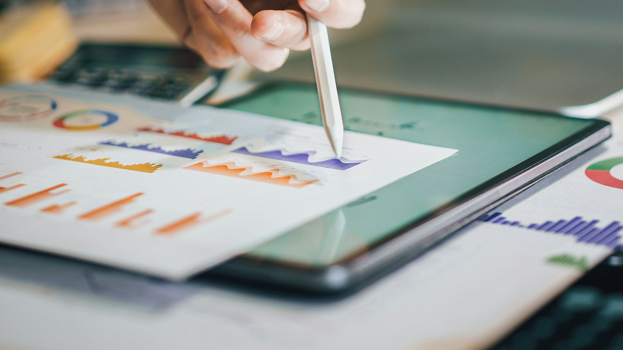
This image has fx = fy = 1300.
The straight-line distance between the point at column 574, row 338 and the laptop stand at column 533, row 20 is 15.5 inches.
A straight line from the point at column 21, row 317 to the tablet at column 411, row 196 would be 5.9 inches long.
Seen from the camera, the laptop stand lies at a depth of 30.7 inches.
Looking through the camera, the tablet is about 19.5 inches away.
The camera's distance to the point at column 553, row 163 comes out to 21.1 inches.
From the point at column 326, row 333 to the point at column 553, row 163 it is 5.9 inches.
